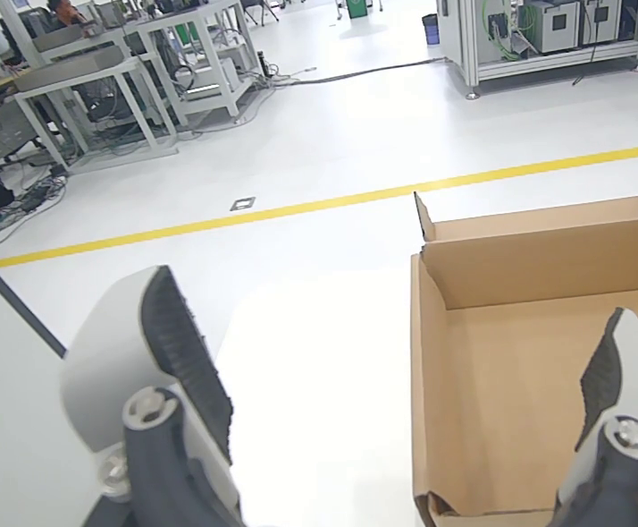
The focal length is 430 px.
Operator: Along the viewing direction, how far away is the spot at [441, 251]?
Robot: 0.37 m
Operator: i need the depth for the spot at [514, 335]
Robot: 0.34 m
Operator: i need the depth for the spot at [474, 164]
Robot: 2.14 m
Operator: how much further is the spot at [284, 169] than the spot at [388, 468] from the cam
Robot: 2.37 m
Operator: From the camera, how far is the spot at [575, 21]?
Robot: 2.54 m
